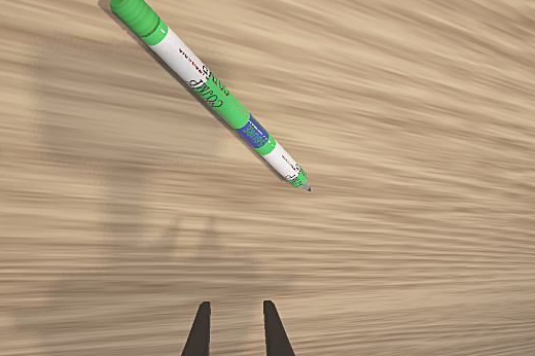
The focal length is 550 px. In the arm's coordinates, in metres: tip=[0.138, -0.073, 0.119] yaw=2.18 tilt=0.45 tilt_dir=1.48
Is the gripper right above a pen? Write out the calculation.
Pen: pixel (204, 81)
Spot straight below the gripper: (135, 65)
Error right in the picture ≈ 0.022 m
Error up in the picture ≈ -0.007 m
Picture right, in the arm's axes = (cos(yaw), sin(yaw)) = (cos(2.18), sin(2.18)) = (-0.572, 0.820)
Picture up, in the arm's axes = (-sin(yaw), cos(yaw)) = (-0.820, -0.572)
Move = error right × picture right + error up × picture up = 0.022 × (-0.572, 0.820) + (-0.007) × (-0.820, -0.572) = (-0.007, 0.022) m
New position = tip + move = (0.138, -0.073) + (-0.007, 0.022) = (0.131, -0.051) m
Distance to move = √((-0.007)² + 0.022²) = 0.023 m
Lined up (within 0.02 m)? 0.023 ≥ 0.02, so no
